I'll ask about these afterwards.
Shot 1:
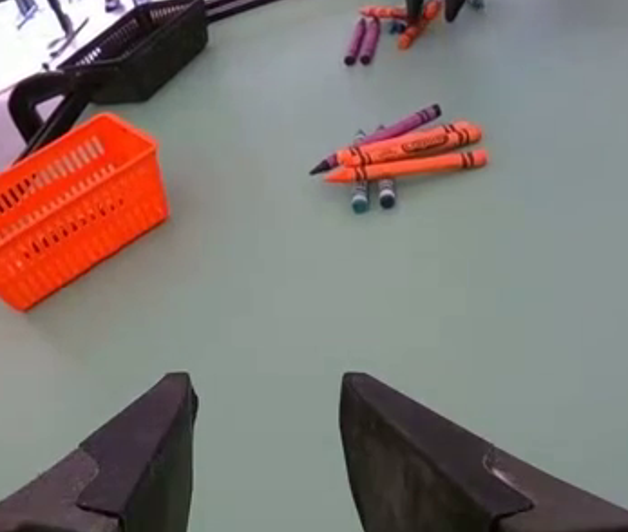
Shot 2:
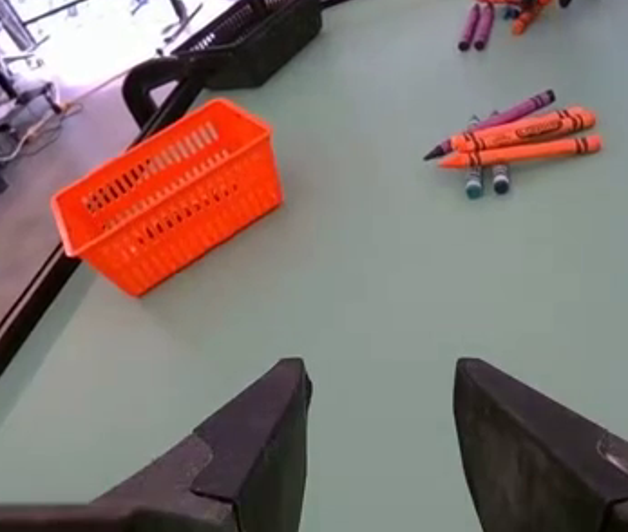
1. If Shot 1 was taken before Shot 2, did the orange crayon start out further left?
yes
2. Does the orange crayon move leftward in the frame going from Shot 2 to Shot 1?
yes
